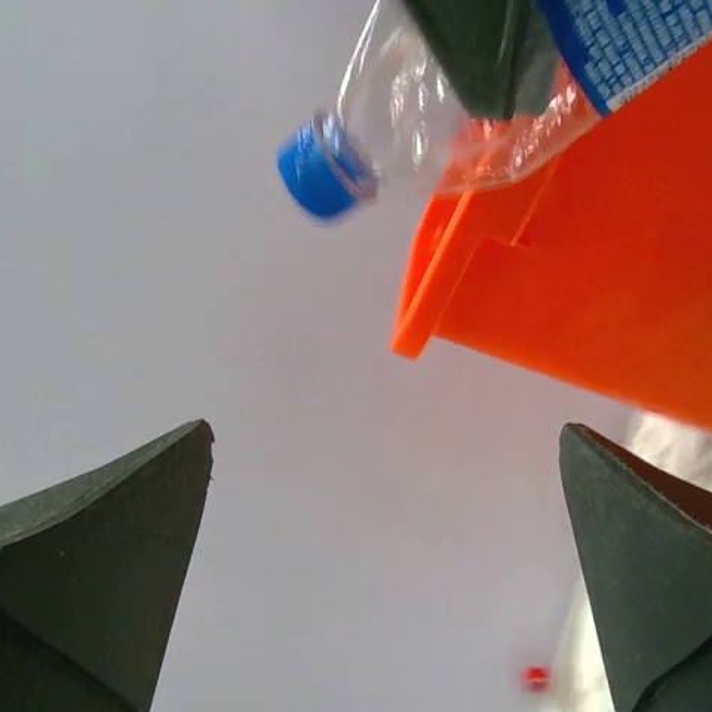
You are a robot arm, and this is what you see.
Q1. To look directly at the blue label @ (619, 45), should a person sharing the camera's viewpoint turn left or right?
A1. Right.

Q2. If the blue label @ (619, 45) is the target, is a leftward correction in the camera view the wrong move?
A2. Yes.

